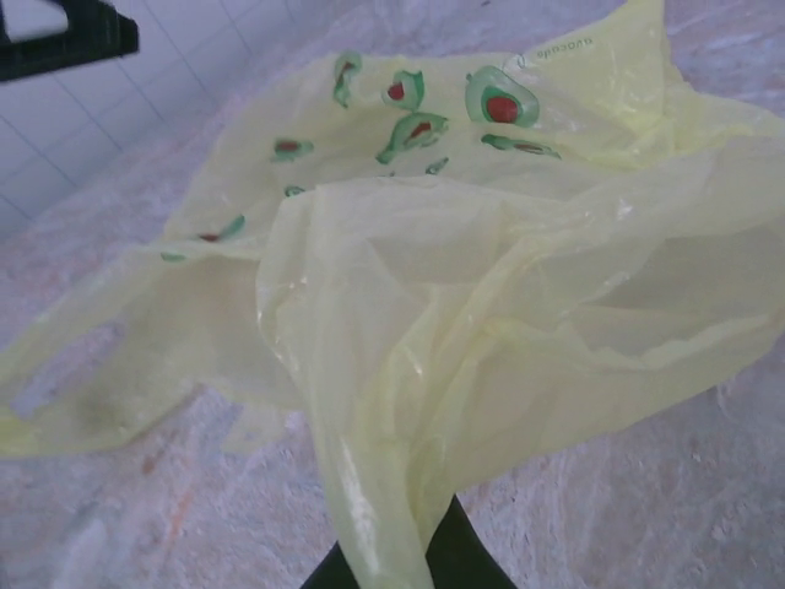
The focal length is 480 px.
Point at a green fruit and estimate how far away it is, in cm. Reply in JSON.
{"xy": [497, 98], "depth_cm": 31.2}
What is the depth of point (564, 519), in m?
0.202
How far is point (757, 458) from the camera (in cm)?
19.4
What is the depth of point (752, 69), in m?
0.323
